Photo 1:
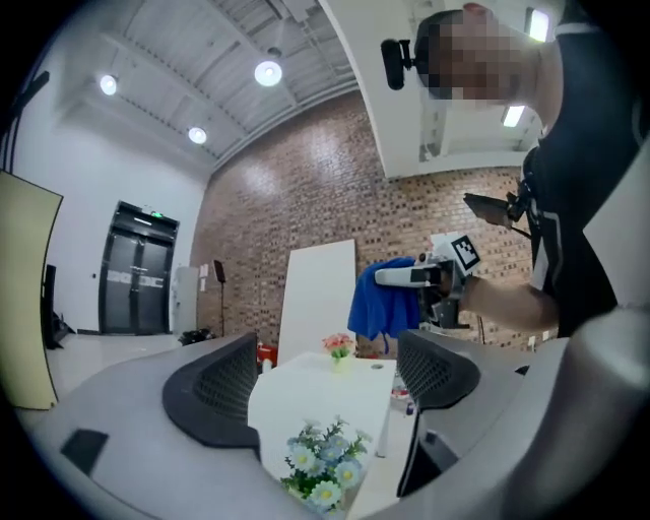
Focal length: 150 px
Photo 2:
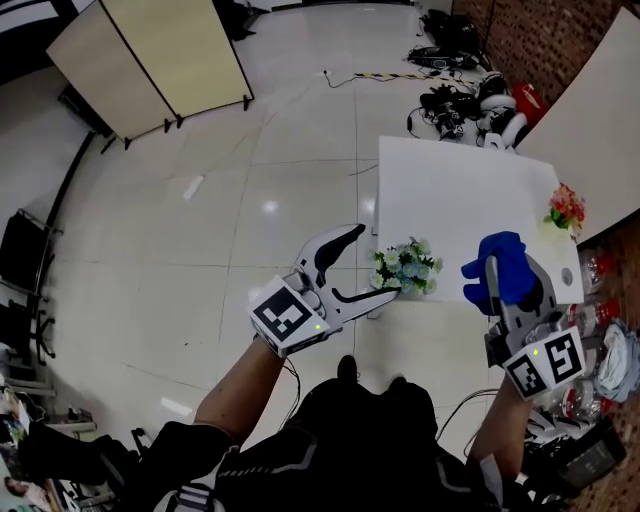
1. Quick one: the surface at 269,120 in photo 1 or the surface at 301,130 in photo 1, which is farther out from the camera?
the surface at 269,120 in photo 1
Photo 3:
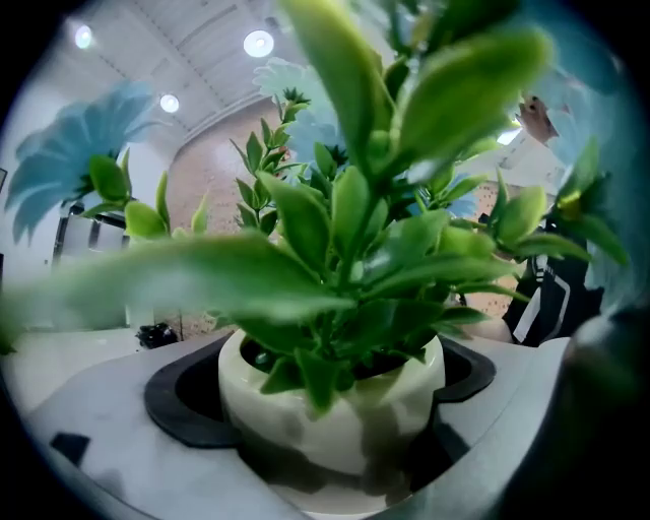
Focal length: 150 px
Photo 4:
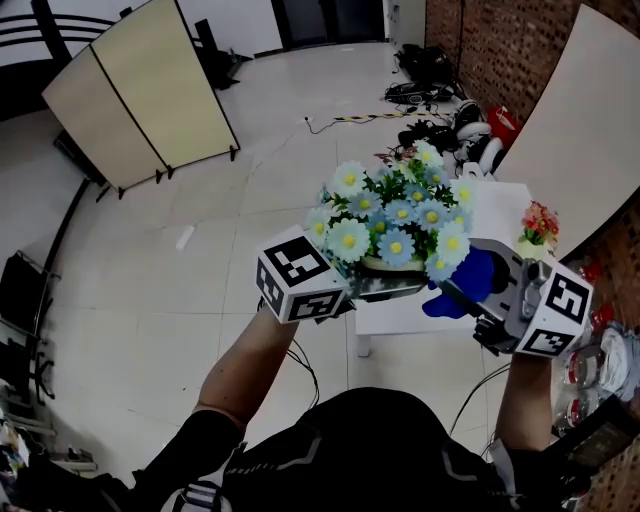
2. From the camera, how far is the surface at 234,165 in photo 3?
about 2.16 m
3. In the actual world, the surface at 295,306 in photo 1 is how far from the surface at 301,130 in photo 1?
about 3.51 m
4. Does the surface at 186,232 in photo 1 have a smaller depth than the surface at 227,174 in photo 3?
no
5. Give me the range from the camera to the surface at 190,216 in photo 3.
about 2.21 m
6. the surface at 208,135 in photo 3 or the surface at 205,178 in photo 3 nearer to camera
the surface at 205,178 in photo 3
